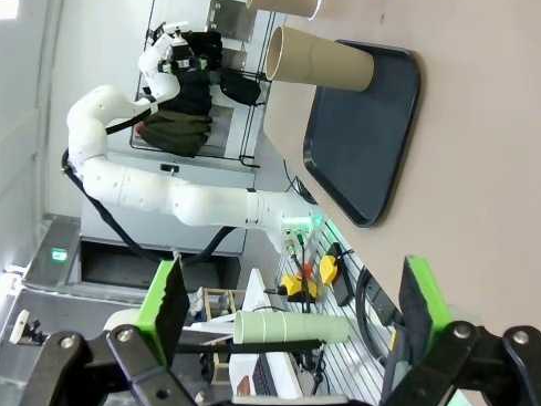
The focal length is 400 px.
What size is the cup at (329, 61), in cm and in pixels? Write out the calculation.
Physical span ≈ 17.1 cm
Edges: (267, 51), (373, 68)
Span in the image = √((373 - 267)² + (68 - 51)²) = 107 px
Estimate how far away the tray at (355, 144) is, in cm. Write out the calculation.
Physical span ≈ 26.2 cm
Edges: (340, 205), (380, 47)
Span in the image = √((380 - 340)² + (205 - 47)²) = 163 px
Distance = focal length × physical span / span in the image = 400 × 26.2 / 163 = 64.3 cm
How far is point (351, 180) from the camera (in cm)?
64.6
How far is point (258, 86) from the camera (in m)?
4.284
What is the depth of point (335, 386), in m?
0.850
